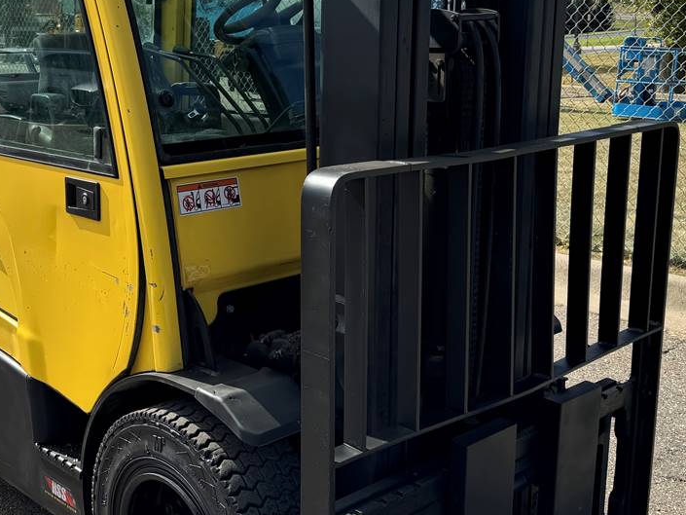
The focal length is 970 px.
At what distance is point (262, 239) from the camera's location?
260 centimetres

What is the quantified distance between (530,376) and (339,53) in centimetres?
99

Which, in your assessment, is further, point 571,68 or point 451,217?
point 571,68

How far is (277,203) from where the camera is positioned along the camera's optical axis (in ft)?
8.64

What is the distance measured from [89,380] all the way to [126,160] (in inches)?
27.1

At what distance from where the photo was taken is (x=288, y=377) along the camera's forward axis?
2438 mm

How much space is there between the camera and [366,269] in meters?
2.07

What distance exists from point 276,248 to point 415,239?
0.60 meters

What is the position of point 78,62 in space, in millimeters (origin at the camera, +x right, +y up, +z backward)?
(-707, 520, -2514)

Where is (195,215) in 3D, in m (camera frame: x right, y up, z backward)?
(-0.38, 0.11, -2.44)

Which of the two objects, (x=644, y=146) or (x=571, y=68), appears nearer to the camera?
(x=644, y=146)

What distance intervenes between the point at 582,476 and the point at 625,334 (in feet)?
1.41

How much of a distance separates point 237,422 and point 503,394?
0.68 metres

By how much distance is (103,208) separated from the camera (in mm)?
2471

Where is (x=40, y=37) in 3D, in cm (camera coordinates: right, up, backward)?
(-86, 62, -265)

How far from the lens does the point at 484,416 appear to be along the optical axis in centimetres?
266

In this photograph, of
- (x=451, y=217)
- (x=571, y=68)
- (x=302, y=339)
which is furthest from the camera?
(x=571, y=68)

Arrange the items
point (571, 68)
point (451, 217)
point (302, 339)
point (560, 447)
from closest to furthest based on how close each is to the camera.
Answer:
point (302, 339) → point (451, 217) → point (560, 447) → point (571, 68)

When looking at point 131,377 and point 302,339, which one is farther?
point 131,377

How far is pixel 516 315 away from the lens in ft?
8.30

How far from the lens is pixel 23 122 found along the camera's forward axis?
2.78 meters

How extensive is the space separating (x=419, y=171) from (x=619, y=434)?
1.35 meters

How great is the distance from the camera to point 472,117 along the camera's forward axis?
7.84 feet
